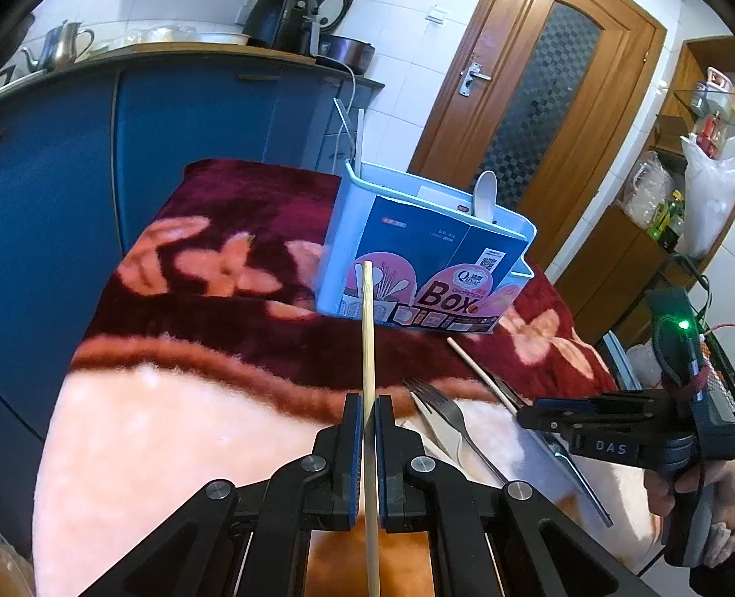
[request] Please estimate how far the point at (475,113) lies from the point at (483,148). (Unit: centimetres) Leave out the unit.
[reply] 17.2
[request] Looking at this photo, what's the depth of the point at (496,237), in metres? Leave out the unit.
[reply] 0.202
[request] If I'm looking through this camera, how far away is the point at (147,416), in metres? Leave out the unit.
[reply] 0.137
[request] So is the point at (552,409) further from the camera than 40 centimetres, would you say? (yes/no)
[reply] no
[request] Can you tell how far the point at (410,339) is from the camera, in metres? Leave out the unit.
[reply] 0.256
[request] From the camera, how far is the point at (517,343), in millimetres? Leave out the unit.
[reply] 298
